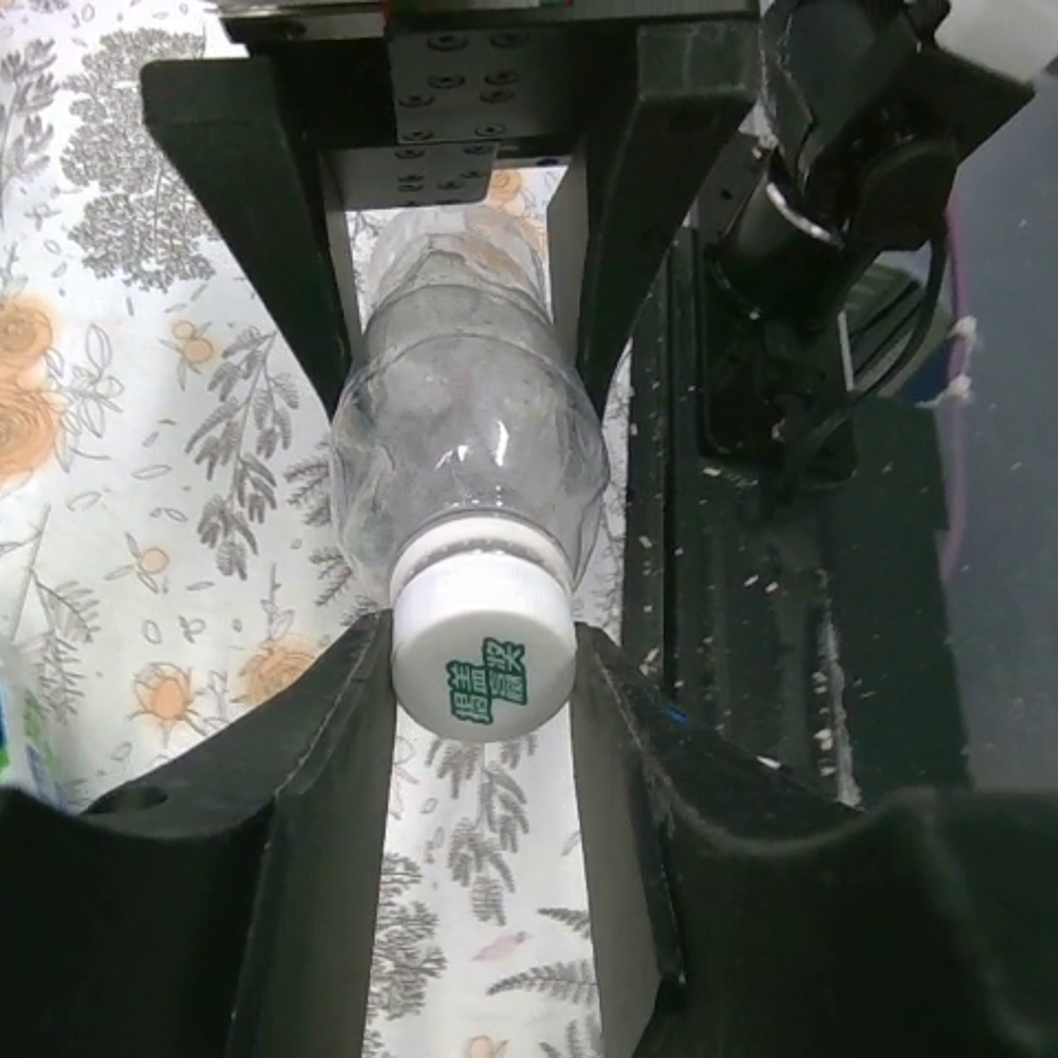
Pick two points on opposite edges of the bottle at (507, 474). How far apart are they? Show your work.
Actual span ≈ 5.4 cm
Edges: (331, 474), (607, 474)
Apparent span = 607 - 331 = 276 px
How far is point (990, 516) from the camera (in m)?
0.381
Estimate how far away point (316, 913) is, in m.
0.082
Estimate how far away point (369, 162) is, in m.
0.187
